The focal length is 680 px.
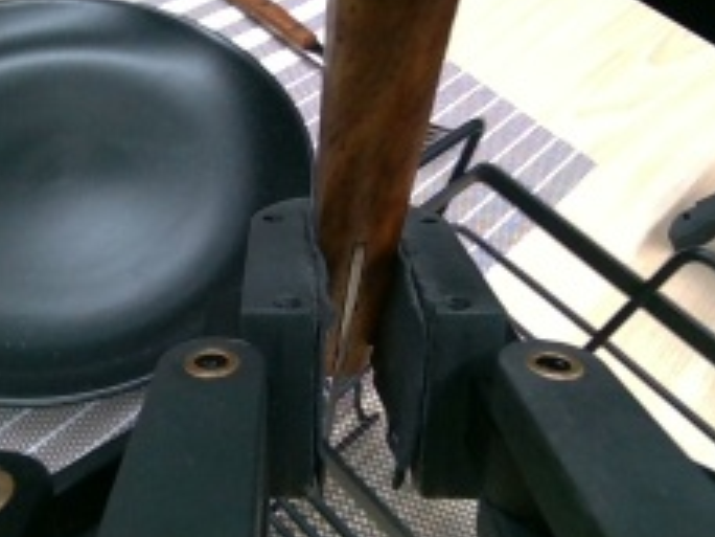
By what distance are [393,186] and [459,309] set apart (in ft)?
0.054

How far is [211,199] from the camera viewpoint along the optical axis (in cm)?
28.8

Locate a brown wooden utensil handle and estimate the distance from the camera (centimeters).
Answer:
(390, 36), 6.6 centimeters

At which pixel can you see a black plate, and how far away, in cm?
(32, 161), 28.1 cm

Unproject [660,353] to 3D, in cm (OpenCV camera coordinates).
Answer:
(12.9, 3.6, 30.8)

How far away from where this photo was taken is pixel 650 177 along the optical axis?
1.202 ft

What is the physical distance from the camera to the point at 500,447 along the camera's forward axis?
7.8 cm

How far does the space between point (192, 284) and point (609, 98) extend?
0.873 ft

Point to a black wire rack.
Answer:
(597,271)

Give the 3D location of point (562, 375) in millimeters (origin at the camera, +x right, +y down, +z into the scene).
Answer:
(21, 11, 73)

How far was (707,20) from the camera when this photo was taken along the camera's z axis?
590 mm

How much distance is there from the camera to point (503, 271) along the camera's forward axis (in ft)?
1.030

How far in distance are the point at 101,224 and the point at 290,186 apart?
0.262ft

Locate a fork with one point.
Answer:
[252,1]

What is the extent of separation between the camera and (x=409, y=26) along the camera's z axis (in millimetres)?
65

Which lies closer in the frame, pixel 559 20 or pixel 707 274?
pixel 707 274

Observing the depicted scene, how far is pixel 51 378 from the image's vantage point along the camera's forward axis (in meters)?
0.222

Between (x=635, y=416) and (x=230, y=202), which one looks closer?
(x=635, y=416)

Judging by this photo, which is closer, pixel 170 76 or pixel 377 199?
pixel 377 199

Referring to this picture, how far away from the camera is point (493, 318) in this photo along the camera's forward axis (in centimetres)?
8.0

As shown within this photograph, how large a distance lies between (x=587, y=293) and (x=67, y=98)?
25.4cm
